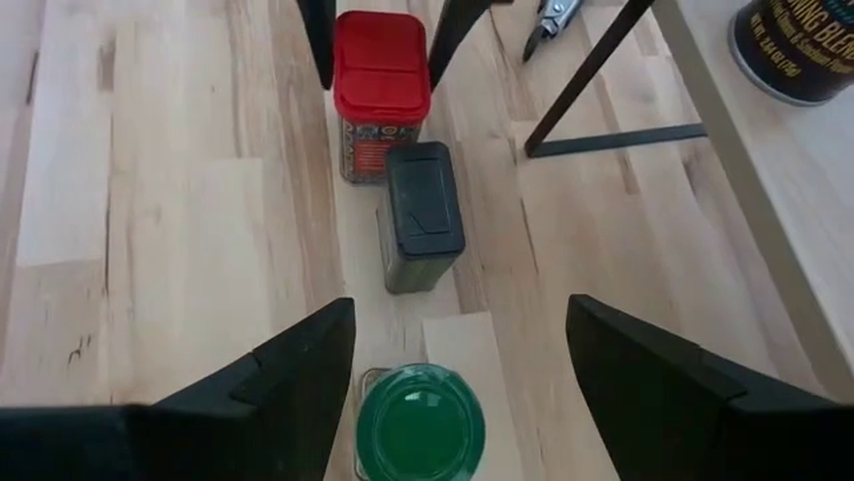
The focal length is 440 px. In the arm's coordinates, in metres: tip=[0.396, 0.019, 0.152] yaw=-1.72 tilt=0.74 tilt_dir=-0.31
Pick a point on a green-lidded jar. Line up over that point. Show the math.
Green-lidded jar: at (419, 429)
Spot straight below the gripper: (402, 370)
Error right in the image ≈ -0.004 m
Error up in the image ≈ -0.028 m
Image right, in the arm's axes = (cos(yaw), sin(yaw)) = (cos(-1.72), sin(-1.72)) = (-0.149, -0.989)
Image up, in the arm's axes = (-sin(yaw), cos(yaw)) = (0.989, -0.149)
Move = error right × image right + error up × image up = -0.004 × (-0.149, -0.989) + (-0.028) × (0.989, -0.149) = (-0.027, 0.008) m
Target = tip + move = (0.396, 0.019) + (-0.027, 0.008) = (0.369, 0.027) m
Distance to move = √((-0.027)² + 0.008²) = 0.028 m
Lined up before the move (within 0.02 m)? 0.028 ≥ 0.02, so no
